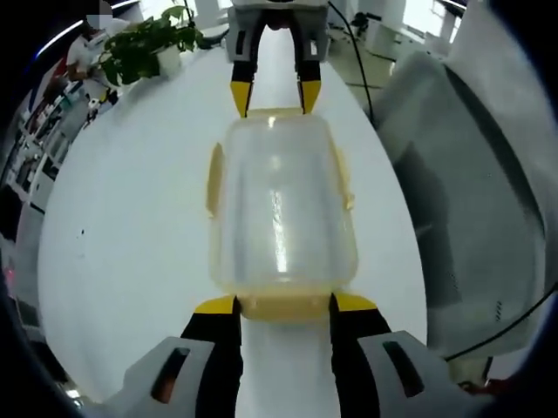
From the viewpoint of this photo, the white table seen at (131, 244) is 0.200 m away.
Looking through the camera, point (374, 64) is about 2.014 m away.
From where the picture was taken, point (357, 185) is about 0.226 m away.
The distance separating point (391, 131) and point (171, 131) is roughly 0.407 m.
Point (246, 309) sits 0.107 m from the camera.
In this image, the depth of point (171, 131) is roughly 0.285 m.
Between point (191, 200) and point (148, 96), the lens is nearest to point (191, 200).
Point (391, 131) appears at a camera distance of 0.264 m.
